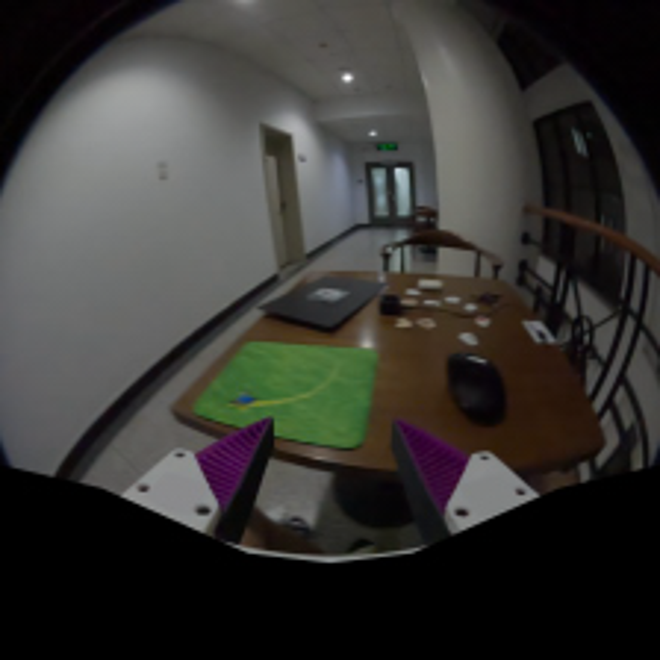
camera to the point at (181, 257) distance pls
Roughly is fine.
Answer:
Around 172 cm
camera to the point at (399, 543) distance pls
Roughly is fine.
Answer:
Around 66 cm
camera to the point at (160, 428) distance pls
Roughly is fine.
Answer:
Around 119 cm
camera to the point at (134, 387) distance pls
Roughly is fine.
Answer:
Around 138 cm
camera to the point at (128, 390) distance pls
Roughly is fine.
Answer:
Around 133 cm
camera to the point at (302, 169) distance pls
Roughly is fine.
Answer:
Around 337 cm
